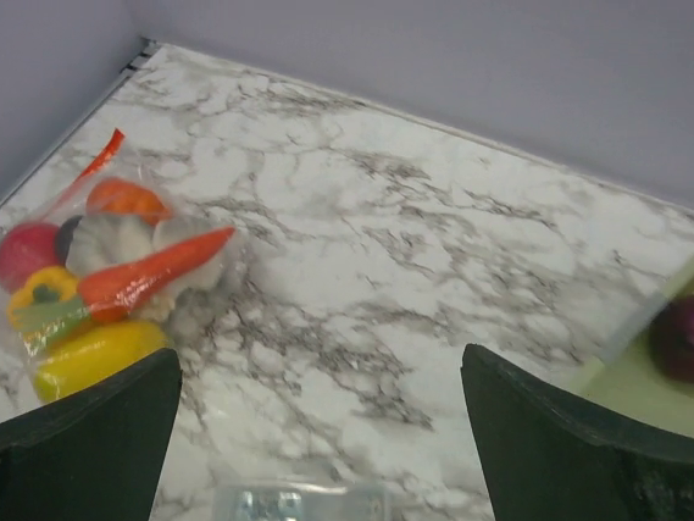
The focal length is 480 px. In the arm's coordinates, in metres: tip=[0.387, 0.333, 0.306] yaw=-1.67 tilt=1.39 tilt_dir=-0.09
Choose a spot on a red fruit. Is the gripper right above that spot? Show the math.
Red fruit: at (25, 250)
Going straight down, the gripper lands at: (353, 488)
Offset right in the image ≈ -0.292 m
Offset up in the image ≈ 0.194 m
Image right, in the arm's axes = (cos(yaw), sin(yaw)) = (cos(-1.67), sin(-1.67)) = (-0.099, -0.995)
Image up, in the arm's axes = (-sin(yaw), cos(yaw)) = (0.995, -0.099)
Move = offset right · image right + offset up · image up = -0.292 · (-0.099, -0.995) + 0.194 · (0.995, -0.099) = (0.222, 0.271) m
Target = tip + move = (0.387, 0.333) + (0.222, 0.271) = (0.609, 0.604) m
Length of the move = √(0.222² + 0.271²) = 0.350 m
Lined up (within 0.02 m)? 0.350 ≥ 0.02, so no
